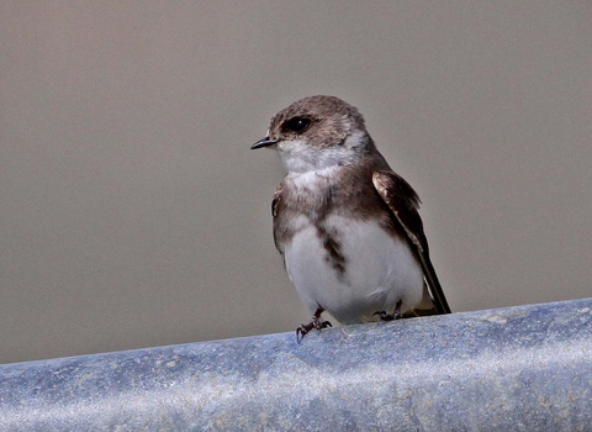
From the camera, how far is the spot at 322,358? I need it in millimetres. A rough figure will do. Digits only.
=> 377
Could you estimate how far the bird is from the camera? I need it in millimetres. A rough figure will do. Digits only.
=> 545
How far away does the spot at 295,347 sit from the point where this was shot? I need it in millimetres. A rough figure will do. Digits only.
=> 377
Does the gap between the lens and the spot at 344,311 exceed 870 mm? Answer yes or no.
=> no
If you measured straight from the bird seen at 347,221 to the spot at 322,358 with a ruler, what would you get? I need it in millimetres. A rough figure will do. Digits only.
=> 172
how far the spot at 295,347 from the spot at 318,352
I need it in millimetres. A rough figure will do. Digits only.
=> 7
